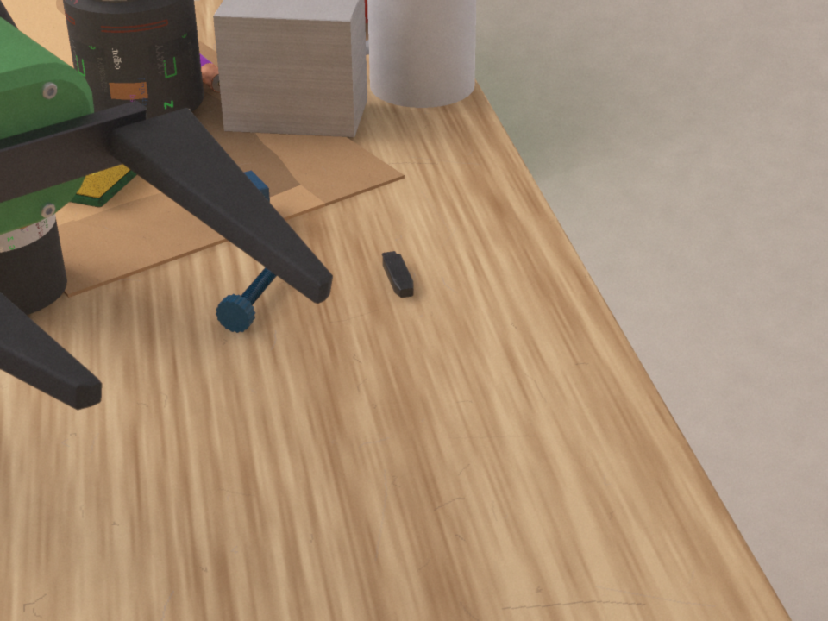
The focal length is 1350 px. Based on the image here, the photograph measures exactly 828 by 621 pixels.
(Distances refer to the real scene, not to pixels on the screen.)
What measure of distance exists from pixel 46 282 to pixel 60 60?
315 millimetres

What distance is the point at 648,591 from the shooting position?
539mm

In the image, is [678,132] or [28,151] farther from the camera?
[678,132]

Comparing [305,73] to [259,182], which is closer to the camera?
[259,182]

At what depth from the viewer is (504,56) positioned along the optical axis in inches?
117.65

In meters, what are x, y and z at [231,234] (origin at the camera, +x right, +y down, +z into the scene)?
(-0.053, -0.022, 0.390)

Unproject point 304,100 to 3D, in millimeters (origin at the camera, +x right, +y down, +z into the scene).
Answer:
(-69, -133, 854)

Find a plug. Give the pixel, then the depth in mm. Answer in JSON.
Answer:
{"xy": [398, 274], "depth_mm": 720}

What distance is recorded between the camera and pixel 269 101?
857 millimetres

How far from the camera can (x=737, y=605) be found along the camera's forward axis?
533 mm

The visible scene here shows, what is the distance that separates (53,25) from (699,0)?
2.486 meters

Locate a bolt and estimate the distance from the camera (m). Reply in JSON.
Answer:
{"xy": [241, 306], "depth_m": 0.680}

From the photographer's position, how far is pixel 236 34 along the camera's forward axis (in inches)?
32.85

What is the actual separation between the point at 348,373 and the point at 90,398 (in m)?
0.341

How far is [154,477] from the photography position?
59.8 cm

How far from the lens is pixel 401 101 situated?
90.6 centimetres

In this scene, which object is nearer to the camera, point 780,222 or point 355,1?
point 355,1

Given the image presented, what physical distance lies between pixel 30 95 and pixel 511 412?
0.309m

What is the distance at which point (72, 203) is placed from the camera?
2.617ft
